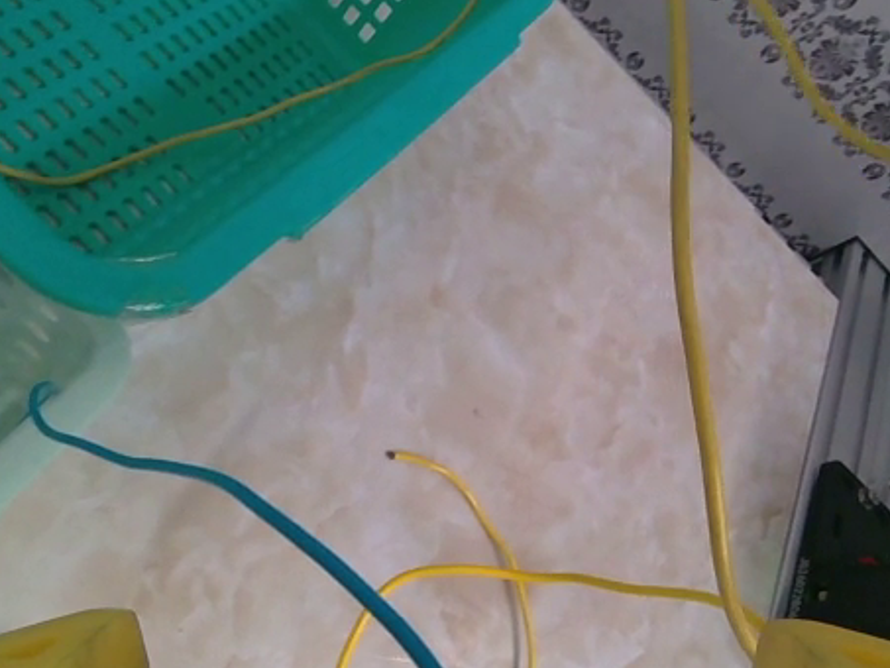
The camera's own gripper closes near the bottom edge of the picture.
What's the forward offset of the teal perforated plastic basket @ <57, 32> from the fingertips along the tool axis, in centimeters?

26 centimeters

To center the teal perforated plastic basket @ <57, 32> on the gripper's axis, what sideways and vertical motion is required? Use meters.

left 0.16 meters; up 0.06 meters

